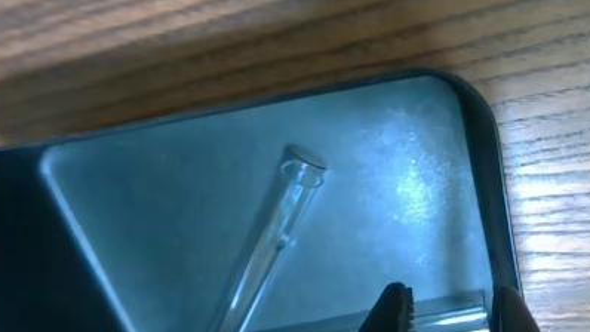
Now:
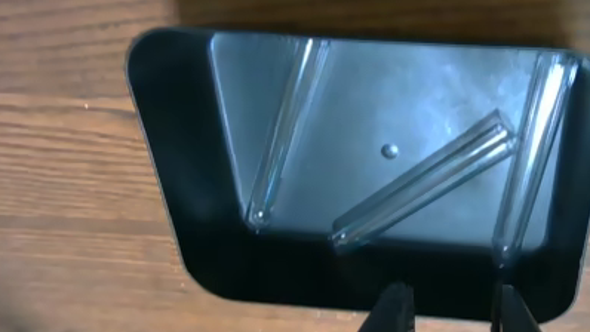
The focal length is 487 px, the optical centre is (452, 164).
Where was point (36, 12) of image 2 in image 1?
out of view
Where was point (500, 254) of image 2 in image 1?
out of view
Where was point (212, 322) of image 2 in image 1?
out of view
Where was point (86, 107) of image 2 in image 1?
out of view
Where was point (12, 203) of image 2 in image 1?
out of view
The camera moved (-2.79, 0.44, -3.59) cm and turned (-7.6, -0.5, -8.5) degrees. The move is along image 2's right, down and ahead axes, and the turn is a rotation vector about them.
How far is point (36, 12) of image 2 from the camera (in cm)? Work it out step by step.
Match in image 1: out of view, so can't triangulate
Estimated depth ≈ 22.0 cm
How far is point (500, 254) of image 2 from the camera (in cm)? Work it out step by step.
Match in image 1: out of view, so can't triangulate
Estimated depth ≈ 25.8 cm
